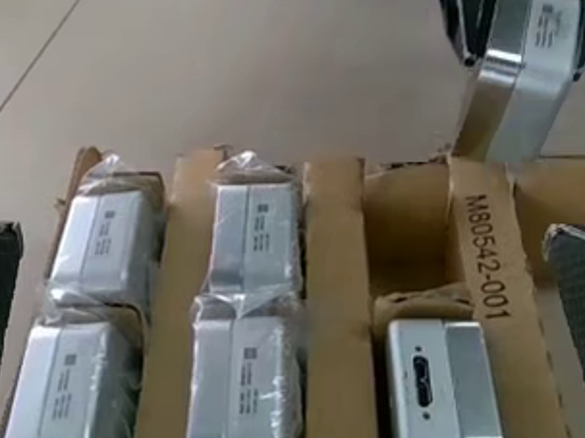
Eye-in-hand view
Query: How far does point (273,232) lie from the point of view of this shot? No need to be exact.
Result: Estimated at 21 cm.
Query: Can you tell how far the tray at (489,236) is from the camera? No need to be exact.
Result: 22 cm, roughly.
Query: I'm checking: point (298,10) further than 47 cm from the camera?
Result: no
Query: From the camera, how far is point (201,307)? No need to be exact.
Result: The depth is 20 cm.
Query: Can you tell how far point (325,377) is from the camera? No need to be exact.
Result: Around 20 cm.
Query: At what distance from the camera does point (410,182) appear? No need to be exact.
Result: I'd say 23 cm.
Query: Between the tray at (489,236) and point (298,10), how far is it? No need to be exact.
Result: It comes to 18 cm.
